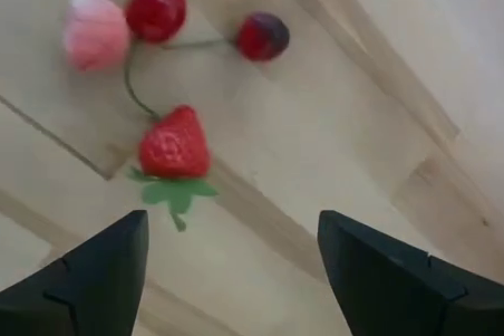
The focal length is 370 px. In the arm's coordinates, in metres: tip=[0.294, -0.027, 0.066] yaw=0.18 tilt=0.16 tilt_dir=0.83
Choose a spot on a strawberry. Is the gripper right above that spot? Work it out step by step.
Strawberry: pixel (174, 144)
Where the gripper would land: (211, 162)
Error right in the image ≈ -0.019 m
Error up in the image ≈ 0.014 m
Image right, in the arm's axes = (cos(yaw), sin(yaw)) = (cos(0.18), sin(0.18)) = (0.984, 0.179)
Image up, in the arm's axes = (-sin(yaw), cos(yaw)) = (-0.179, 0.984)
Move = error right * image right + error up * image up = -0.019 * (0.984, 0.179) + 0.014 * (-0.179, 0.984) = (-0.021, 0.010) m
Target = tip + move = (0.294, -0.027) + (-0.021, 0.010) = (0.273, -0.017) m
Distance to move = sqrt((-0.021)^2 + 0.010^2) = 0.023 m
Lined up (within 0.02 m)? 0.023 >= 0.02, so no
